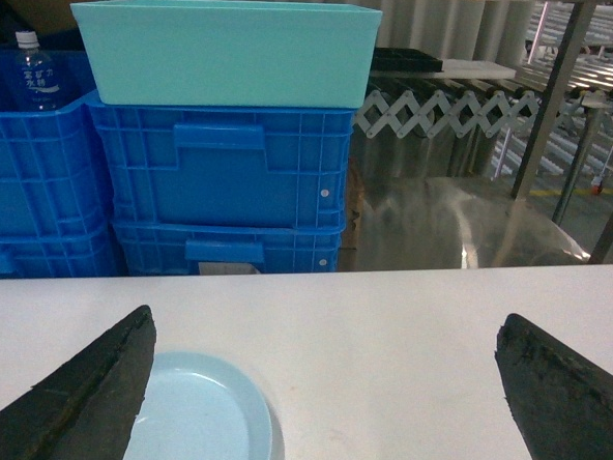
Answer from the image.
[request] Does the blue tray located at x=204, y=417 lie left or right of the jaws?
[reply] left
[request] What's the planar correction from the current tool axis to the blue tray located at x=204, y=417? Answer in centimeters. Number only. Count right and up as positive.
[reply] -8.5, -25.4
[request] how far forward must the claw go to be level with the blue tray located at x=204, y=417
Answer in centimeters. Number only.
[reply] 15.4
